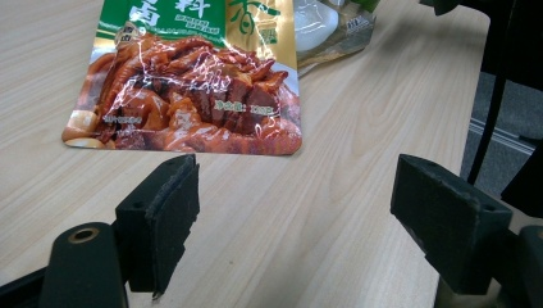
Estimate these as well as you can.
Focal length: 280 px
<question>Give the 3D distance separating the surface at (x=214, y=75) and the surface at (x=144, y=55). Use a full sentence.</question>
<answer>A string stretched from the surface at (x=214, y=75) to the surface at (x=144, y=55) would measure 5.5 centimeters.</answer>
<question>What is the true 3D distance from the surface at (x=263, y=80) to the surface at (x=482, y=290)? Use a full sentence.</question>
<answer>As the crow flies, the surface at (x=263, y=80) to the surface at (x=482, y=290) is 18.2 centimeters.</answer>
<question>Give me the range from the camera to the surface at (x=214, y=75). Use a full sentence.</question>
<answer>The distance from the camera to the surface at (x=214, y=75) is 21.0 centimeters.</answer>
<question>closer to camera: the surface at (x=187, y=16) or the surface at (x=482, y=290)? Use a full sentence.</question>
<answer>Comparing the surface at (x=187, y=16) with the surface at (x=482, y=290), the nearer to the camera is the surface at (x=482, y=290).</answer>
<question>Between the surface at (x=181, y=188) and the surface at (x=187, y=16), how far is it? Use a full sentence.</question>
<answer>As the crow flies, the surface at (x=187, y=16) to the surface at (x=181, y=188) is 20.3 centimeters.</answer>
